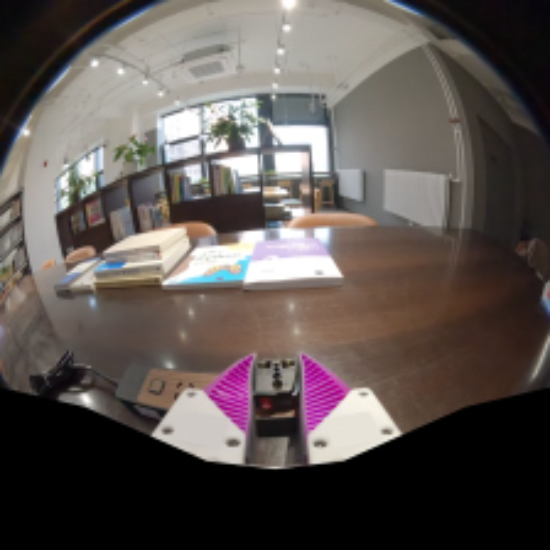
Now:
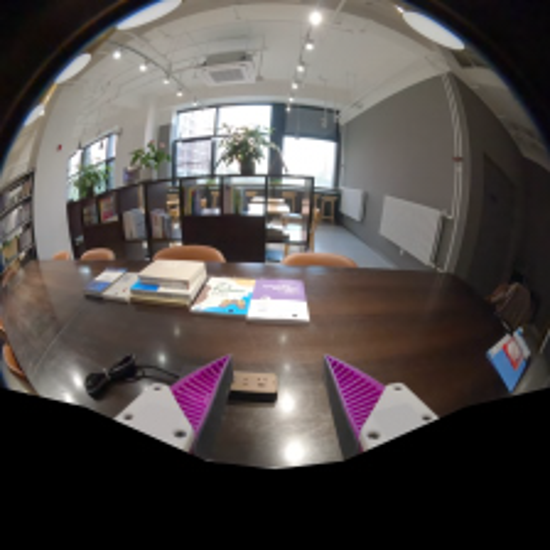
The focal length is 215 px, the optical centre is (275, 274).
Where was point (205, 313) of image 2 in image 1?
[183, 285]
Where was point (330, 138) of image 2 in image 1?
[320, 123]
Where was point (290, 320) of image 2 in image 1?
[314, 279]
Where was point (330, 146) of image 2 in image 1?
[321, 130]
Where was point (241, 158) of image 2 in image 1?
[229, 137]
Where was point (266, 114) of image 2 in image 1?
[251, 106]
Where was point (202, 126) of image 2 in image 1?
[188, 128]
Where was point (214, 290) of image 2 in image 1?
[199, 260]
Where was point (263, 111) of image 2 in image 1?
[249, 104]
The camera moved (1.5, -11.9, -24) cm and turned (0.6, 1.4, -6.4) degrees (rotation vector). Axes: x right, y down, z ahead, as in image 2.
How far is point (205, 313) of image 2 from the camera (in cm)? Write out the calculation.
Match in image 1: (183, 285)
Lens distortion: too large to triangulate
Estimated depth: about 67.4 cm
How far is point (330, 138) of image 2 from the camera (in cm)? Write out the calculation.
Match in image 1: (320, 123)
Lens distortion: too large to triangulate
Estimated depth: about 530.9 cm
